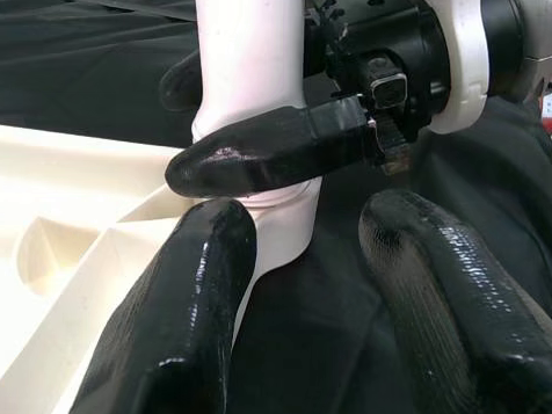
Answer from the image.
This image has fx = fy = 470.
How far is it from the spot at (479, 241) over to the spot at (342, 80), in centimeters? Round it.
About 11 centimeters.
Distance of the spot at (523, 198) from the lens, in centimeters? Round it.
About 25 centimeters.
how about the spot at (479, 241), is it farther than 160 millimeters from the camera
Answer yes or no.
No.
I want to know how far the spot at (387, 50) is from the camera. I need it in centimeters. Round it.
About 16 centimeters.
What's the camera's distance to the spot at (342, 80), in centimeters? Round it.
About 17 centimeters.
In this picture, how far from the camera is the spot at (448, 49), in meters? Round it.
About 0.16 meters.
